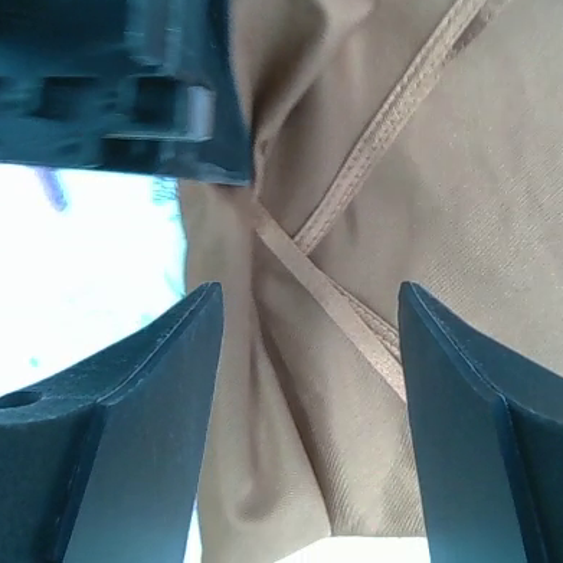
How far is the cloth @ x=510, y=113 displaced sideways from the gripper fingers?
It comes to 7.1cm to the right.
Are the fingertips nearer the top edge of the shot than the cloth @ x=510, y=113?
No.
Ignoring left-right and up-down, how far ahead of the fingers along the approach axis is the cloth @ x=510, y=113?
7.9cm along the approach axis.
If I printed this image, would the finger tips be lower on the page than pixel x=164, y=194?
Yes.
